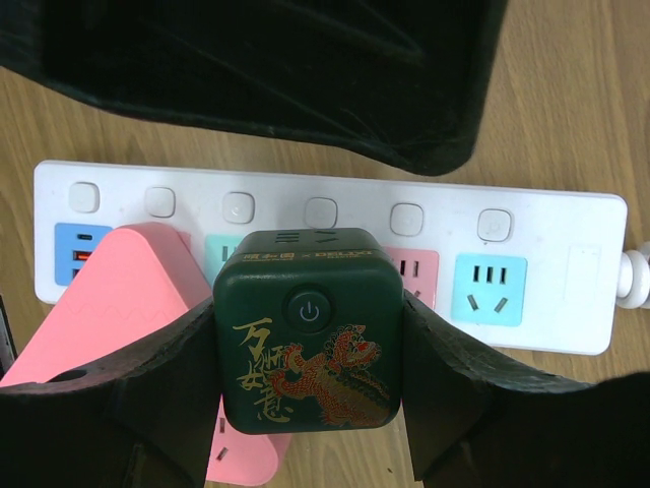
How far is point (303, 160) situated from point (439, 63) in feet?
0.552

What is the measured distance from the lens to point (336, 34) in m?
0.059

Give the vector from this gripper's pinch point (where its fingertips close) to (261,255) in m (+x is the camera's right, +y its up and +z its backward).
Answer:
(-0.015, 0.016, 0.026)

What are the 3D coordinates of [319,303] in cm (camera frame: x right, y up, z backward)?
(-0.2, -1.6, -11.5)

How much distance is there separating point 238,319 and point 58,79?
0.254ft

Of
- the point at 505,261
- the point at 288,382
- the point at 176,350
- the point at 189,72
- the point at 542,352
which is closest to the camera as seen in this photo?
the point at 189,72

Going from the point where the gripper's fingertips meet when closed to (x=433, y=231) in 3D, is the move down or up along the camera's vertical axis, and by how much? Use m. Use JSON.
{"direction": "up", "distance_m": 0.027}

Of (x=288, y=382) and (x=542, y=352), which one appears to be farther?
(x=542, y=352)

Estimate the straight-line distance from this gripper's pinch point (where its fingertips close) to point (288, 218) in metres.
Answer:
0.063

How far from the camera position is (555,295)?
0.190 meters

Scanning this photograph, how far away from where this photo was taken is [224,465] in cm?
18.2

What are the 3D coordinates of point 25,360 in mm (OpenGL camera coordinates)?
(-143, -54, -189)

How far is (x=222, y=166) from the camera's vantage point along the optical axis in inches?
9.15

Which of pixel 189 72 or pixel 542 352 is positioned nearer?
pixel 189 72

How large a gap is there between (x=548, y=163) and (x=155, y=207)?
209mm

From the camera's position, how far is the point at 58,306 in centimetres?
18.4

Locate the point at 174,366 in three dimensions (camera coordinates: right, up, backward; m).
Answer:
(-0.034, -0.027, -0.090)

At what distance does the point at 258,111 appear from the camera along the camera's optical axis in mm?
69

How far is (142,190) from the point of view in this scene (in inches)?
8.14

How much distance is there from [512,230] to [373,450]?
0.150 m

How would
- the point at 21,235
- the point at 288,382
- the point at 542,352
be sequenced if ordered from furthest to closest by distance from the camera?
the point at 21,235 > the point at 542,352 > the point at 288,382

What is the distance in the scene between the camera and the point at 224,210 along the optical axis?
20.3 cm

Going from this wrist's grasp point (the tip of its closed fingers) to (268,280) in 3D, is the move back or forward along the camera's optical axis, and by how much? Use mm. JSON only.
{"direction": "back", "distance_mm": 35}

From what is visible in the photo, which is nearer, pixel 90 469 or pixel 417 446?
pixel 90 469

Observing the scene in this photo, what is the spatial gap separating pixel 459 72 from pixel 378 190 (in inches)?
5.14

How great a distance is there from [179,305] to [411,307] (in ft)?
0.358

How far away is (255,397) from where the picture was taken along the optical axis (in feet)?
0.393
